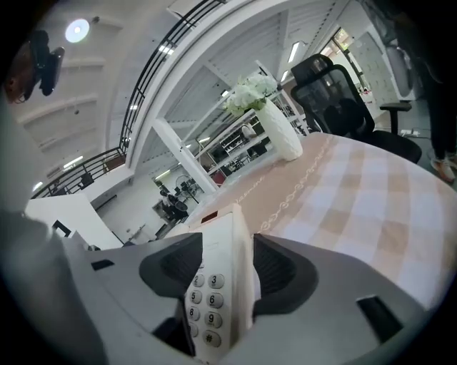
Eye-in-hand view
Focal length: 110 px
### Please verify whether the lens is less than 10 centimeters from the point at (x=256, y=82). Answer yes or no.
No

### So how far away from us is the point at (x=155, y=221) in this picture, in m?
3.704 meters

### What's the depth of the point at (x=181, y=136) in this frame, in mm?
3670 millimeters

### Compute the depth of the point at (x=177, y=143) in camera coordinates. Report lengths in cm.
200.0 centimeters

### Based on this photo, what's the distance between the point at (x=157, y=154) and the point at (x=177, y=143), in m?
2.616 meters

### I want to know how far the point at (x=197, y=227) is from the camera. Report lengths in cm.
17.4 centimeters

